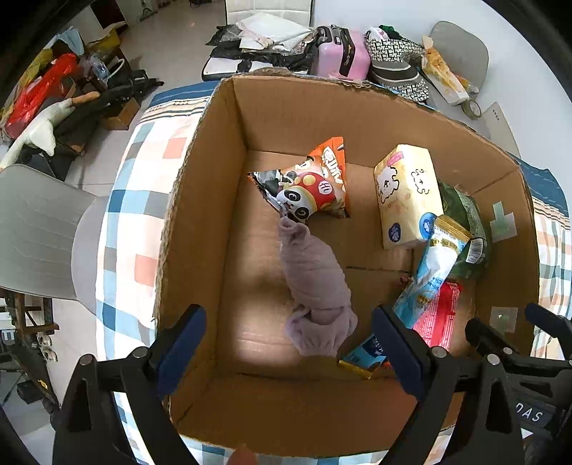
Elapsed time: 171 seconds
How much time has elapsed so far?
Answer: 171 seconds have elapsed.
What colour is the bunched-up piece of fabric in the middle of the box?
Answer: It is a greyish purple.
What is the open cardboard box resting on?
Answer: A table with a checked cloth
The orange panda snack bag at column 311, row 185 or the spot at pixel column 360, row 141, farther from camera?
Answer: The spot at pixel column 360, row 141.
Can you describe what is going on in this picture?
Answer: An open cardboard box sits on a table with a checked cloth, and black gripper fingers reach in from the bottom of the view. Inside the box are several colourful packets, a small yellowish carton and a bundled piece of fabric. Chairs, bags and other clutter surround the table.
